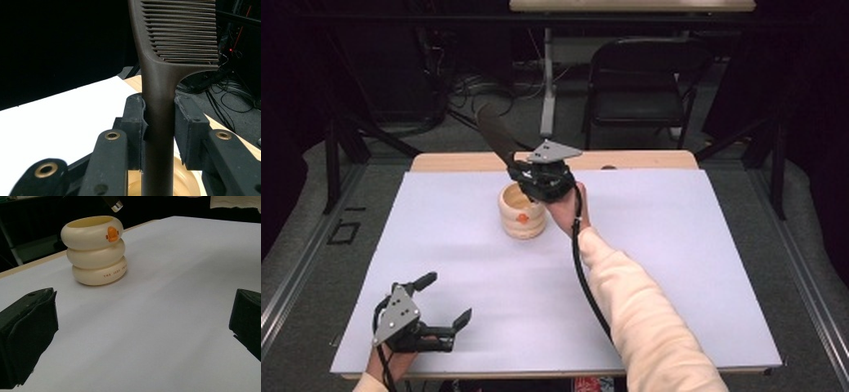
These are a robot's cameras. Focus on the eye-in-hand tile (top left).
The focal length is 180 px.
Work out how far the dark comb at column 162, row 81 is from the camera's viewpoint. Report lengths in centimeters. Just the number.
9.2
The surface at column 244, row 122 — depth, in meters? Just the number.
1.335
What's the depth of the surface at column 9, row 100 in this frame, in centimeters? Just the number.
44.3
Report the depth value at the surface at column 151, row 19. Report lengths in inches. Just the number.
3.7
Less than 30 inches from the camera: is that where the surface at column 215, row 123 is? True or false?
True.
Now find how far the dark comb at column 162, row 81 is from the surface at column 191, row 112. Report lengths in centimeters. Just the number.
2.3
